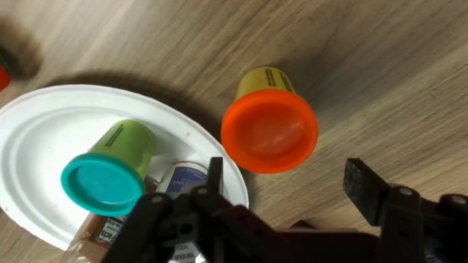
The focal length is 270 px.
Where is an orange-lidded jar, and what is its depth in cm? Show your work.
Position in the image: (269, 127)
Opposite edges: (227, 153), (301, 97)
Size in pixels = √((301 - 227)² + (153 - 97)²) = 93 px
Real size ≈ 4.9 cm
Depth = focal length × real size / size in pixels = 270 × 4.9 / 93 = 14.2 cm
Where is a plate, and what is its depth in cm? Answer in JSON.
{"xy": [33, 160], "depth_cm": 22.6}
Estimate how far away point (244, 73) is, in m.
0.179
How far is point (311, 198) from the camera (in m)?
0.246
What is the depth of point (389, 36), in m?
0.161
